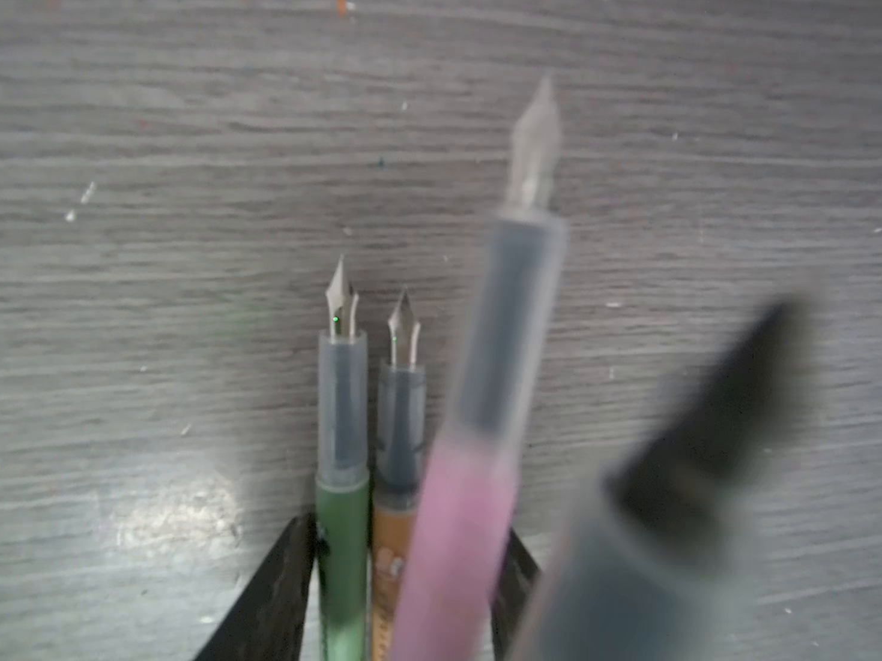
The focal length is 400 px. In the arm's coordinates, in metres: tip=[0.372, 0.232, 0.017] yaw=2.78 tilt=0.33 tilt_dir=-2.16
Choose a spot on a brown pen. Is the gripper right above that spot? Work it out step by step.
Brown pen: at (392, 540)
Going straight down, the gripper lands at: (399, 535)
Offset right in the image ≈ -0.002 m
Offset up in the image ≈ 0.002 m
Image right, in the arm's axes = (cos(yaw), sin(yaw)) = (cos(2.78), sin(2.78)) = (-0.935, 0.354)
Image up, in the arm's axes = (-sin(yaw), cos(yaw)) = (-0.354, -0.935)
Move = offset right * image right + offset up * image up = -0.002 * (-0.935, 0.354) + 0.002 * (-0.354, -0.935) = (0.001, -0.003) m
Goal = tip + move = (0.372, 0.232) + (0.001, -0.003) = (0.373, 0.229) m
Distance to move = sqrt(0.001^2 + (-0.003)^2) = 0.003 m
Lined up (within 0.02 m)? 0.003 < 0.02, so yes
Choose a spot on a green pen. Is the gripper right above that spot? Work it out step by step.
Green pen: at (343, 502)
Going straight down, the gripper lands at: (399, 535)
Offset right in the image ≈ -0.013 m
Offset up in the image ≈ 0.011 m
Image right, in the arm's axes = (cos(yaw), sin(yaw)) = (cos(2.78), sin(2.78)) = (-0.935, 0.354)
Image up, in the arm's axes = (-sin(yaw), cos(yaw)) = (-0.354, -0.935)
Move = offset right * image right + offset up * image up = -0.013 * (-0.935, 0.354) + 0.011 * (-0.354, -0.935) = (0.008, -0.015) m
Goal = tip + move = (0.372, 0.232) + (0.008, -0.015) = (0.380, 0.217) m
Distance to move = sqrt(0.008^2 + (-0.015)^2) = 0.017 m
Lined up (within 0.02 m)? 0.017 < 0.02, so yes
